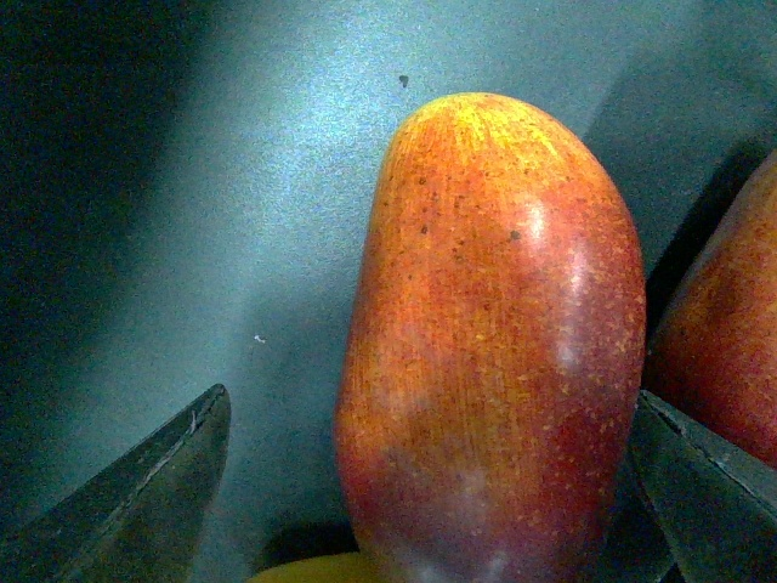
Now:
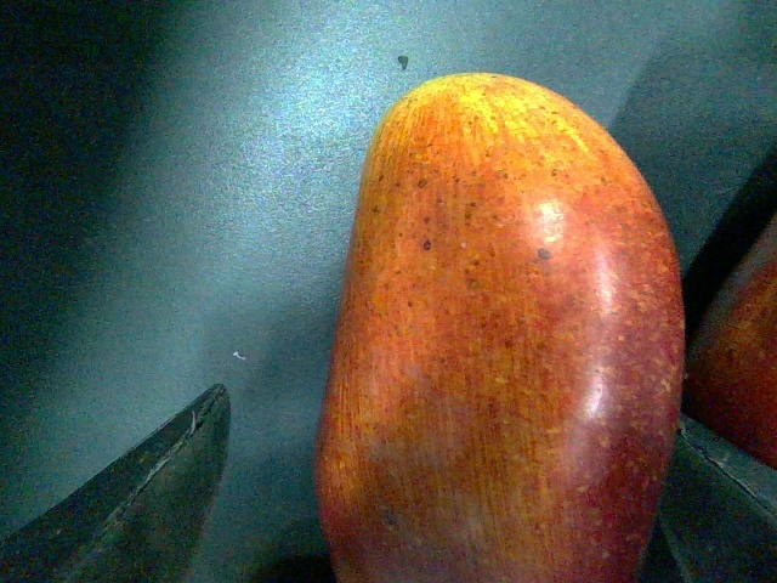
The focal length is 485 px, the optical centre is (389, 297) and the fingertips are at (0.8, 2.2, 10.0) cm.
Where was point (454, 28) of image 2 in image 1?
[448, 51]
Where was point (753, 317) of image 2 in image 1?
[701, 299]
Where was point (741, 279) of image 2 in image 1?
[695, 268]
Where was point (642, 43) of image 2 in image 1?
[613, 62]
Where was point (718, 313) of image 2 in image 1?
[676, 301]
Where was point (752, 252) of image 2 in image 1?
[706, 245]
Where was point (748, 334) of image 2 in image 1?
[697, 313]
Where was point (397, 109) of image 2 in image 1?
[407, 123]
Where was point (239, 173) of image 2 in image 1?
[261, 177]
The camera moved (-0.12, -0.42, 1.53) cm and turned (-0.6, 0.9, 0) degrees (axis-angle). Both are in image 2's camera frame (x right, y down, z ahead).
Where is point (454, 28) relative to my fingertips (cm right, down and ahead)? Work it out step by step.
Match in image 1: (448, 51)
Lens distortion: small
With the camera's turn undone = (448, 51) rotated by (0.6, -0.9, 0) degrees = (441, 45)
Parallax in y = 45 - 28 = 17 px
Pixels from centre = 45 - 297 = -252 px
Depth = (focal length * move down - pixels from centre * move ahead) / parallax = (485 * (-0.42) - (-252) * 1.53) / 17 = (-203.7 - (-385.56)) / 17 = 181.86 / 17 = 10.7 cm
Right of the camera = (x - centre x) * depth / focal length = (454 - 389) * 10.7 / 485 = 1.4 cm
Down from the camera = (y - centre y) * depth / focal length = (28 - 297) * 10.7 / 485 = -5.9 cm
From the fingertips = (right, down, depth) - fingertips = (1.4, -5.9, 10.7) - (0.8, 2.2, 10.0) = (0.6, -8.1, 0.7) cm
If I closed now, would that point be between the fingertips? no
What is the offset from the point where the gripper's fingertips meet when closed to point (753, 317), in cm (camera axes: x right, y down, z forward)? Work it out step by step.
Match in image 1: (701, 299)
Lens distortion: small
With the camera's turn undone = (701, 299) rotated by (0.6, -0.9, 0) degrees = (690, 294)
Parallax in x = 690 - 753 = -63 px
Pixels from centre = 690 - 389 = 301 px
Depth = (focal length * move right - pixels from centre * move ahead) / parallax = (485 * (-0.12) - 301 * 1.53) / (-63) = (-58.2 - 460.53) / (-63) = -518.73 / (-63) = 8.2 cm
Right of the camera = (x - centre x) * depth / focal length = (753 - 389) * 8.2 / 485 = 6.2 cm
Down from the camera = (y - centre y) * depth / focal length = (317 - 297) * 8.2 / 485 = 0.3 cm
From the fingertips = (right, down, depth) - fingertips = (6.2, 0.3, 8.2) - (0.8, 2.2, 10.0) = (5.4, -1.9, -1.8) cm
If I closed now, would that point be between the fingertips? no
